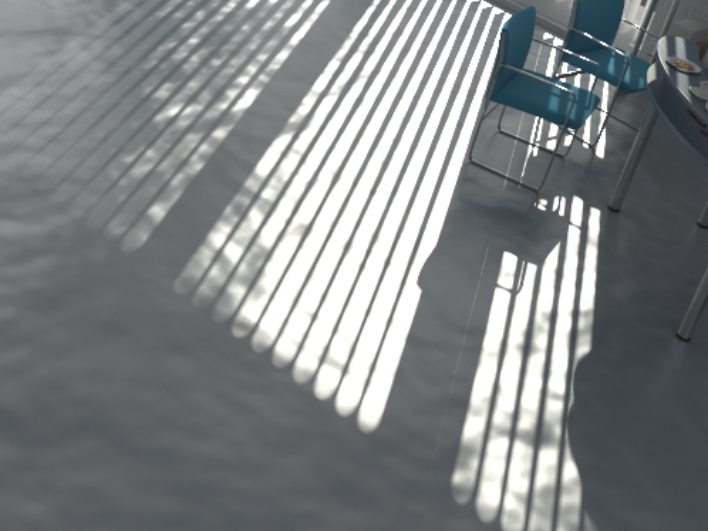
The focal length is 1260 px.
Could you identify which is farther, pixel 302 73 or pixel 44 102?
pixel 302 73

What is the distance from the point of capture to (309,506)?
389 centimetres

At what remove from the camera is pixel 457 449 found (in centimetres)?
430

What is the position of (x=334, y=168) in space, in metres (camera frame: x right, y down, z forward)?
(-0.09, -0.45, 5.79)

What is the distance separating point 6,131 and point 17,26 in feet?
3.62

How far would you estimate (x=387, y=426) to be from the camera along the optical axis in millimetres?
4305

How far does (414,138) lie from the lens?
20.6 feet

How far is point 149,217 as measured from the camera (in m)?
5.02

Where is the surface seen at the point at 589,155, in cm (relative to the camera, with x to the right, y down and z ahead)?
(125, -59, 667)

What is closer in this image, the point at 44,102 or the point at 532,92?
the point at 44,102

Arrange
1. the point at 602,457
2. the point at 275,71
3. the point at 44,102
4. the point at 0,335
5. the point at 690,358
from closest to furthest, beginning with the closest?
the point at 0,335 → the point at 602,457 → the point at 690,358 → the point at 44,102 → the point at 275,71

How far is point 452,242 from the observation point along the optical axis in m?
5.49

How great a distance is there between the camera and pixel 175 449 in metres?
3.94

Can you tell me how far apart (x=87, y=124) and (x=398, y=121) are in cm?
166

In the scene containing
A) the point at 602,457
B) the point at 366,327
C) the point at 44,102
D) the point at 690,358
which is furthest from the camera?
the point at 44,102

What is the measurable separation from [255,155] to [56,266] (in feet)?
4.49

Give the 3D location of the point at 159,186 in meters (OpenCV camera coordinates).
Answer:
(-0.81, -0.33, 5.24)

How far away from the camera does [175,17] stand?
268 inches

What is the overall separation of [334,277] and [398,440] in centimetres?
94

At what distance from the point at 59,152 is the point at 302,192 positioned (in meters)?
1.05

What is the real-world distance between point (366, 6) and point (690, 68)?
278cm

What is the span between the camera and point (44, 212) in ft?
15.9

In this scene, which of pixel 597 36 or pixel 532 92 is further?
pixel 597 36
